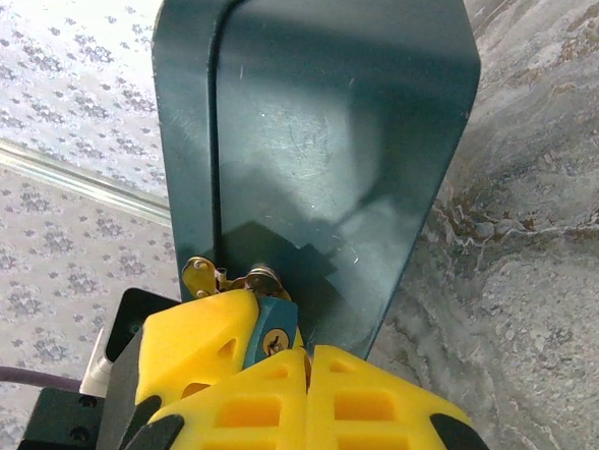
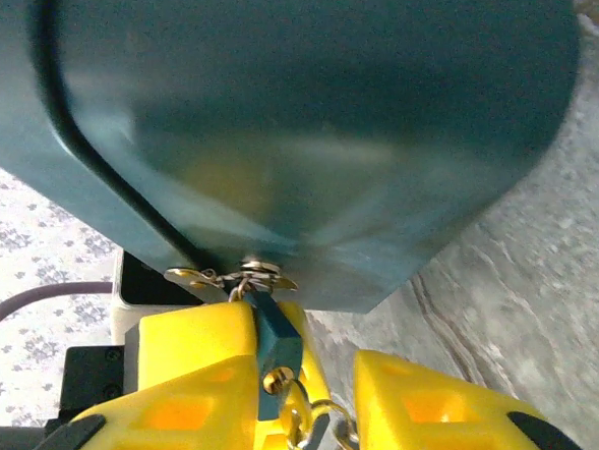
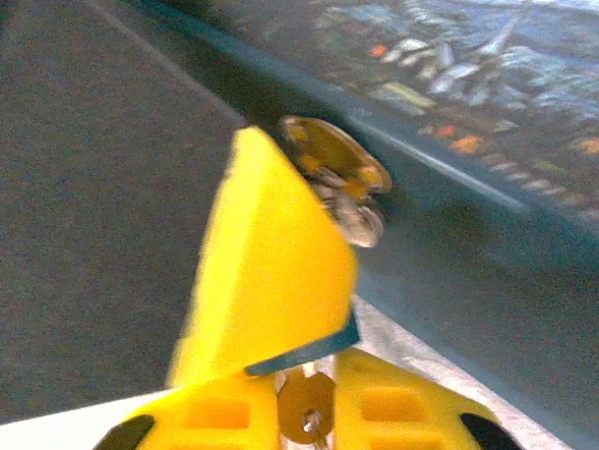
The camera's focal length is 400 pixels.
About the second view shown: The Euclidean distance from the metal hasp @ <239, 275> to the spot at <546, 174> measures 9.7 centimetres.
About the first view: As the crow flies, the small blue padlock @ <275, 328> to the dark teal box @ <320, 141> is 5.4 centimetres.
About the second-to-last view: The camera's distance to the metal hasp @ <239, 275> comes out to 11.5 centimetres.
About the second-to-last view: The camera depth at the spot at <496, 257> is 13.5 centimetres.
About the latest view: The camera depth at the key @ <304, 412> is 7.8 centimetres.
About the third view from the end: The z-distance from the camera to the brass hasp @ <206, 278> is 13.3 centimetres.
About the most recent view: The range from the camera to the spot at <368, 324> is 16.3 centimetres.
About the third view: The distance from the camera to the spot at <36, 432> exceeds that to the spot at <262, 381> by 8.1 centimetres.
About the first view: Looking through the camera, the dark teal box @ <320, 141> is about 9.2 centimetres away.
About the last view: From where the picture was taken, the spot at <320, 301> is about 6.9 centimetres away.
